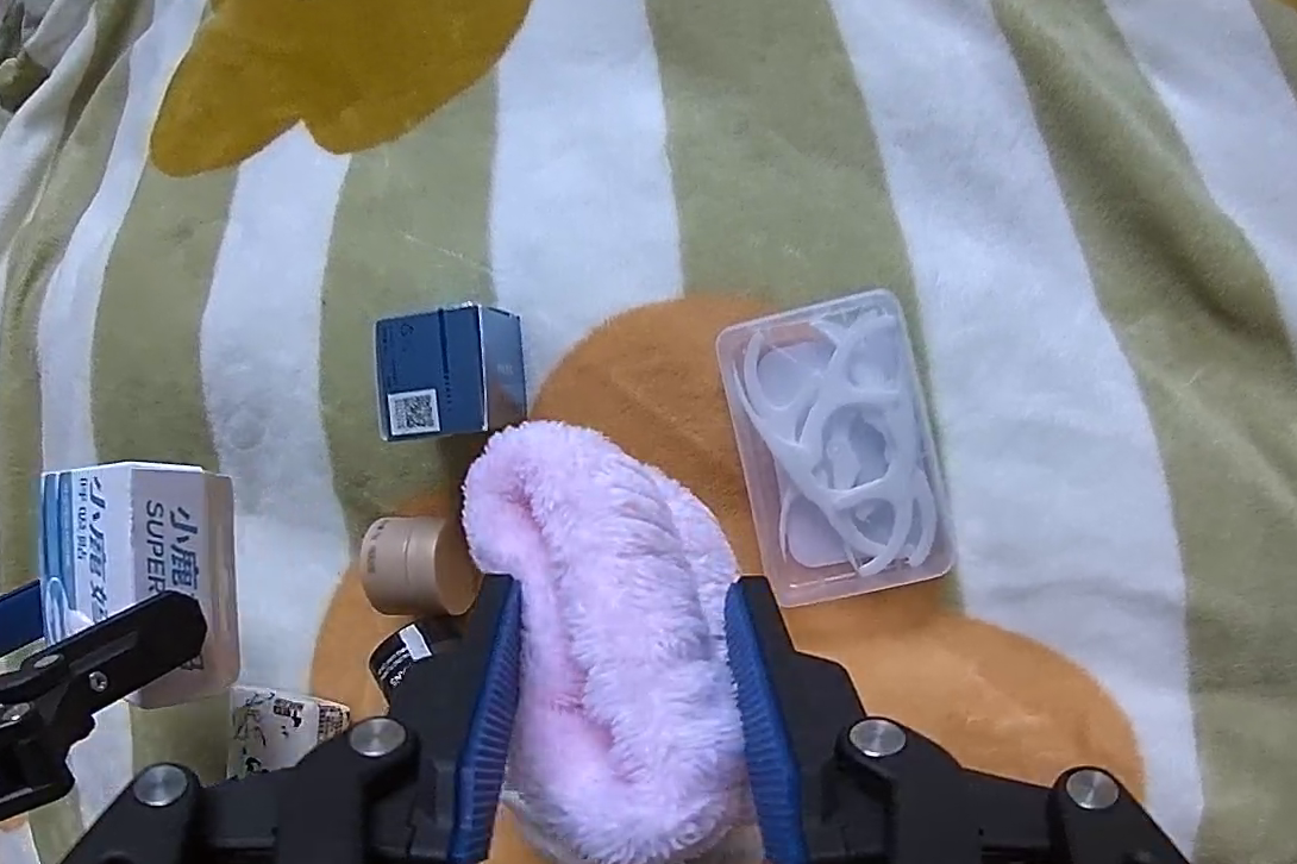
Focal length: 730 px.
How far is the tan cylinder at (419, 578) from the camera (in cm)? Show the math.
Actual span ≈ 3.3 cm
Edges: (416, 517), (421, 618)
Span in the image = √((421 - 416)² + (618 - 517)²) = 101 px
Depth = focal length × actual span / span in the image = 730 × 3.3 / 101 = 23.9 cm
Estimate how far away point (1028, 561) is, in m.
0.182
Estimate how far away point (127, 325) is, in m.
0.282
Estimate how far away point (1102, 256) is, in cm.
20.3
